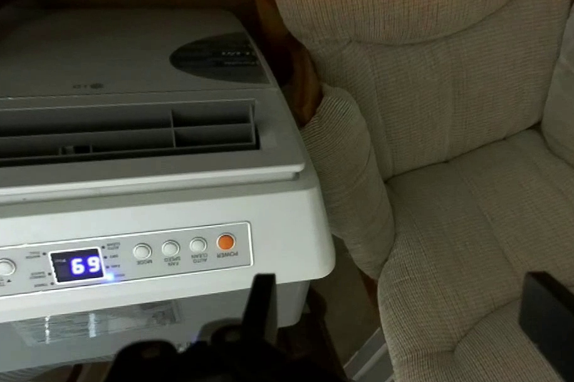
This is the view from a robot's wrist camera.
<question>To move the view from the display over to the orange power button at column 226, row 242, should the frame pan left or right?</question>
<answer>right</answer>
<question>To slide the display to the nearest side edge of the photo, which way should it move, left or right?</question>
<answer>left</answer>
